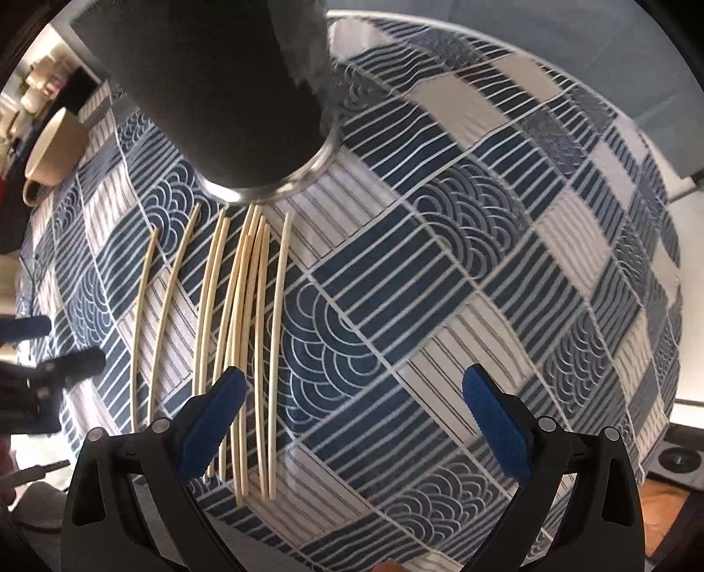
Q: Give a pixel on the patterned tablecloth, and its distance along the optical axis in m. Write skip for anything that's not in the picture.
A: (440,273), 0.171 m
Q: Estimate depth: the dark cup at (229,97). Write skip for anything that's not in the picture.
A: 0.090 m.
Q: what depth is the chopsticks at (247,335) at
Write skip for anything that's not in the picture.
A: 0.167 m.
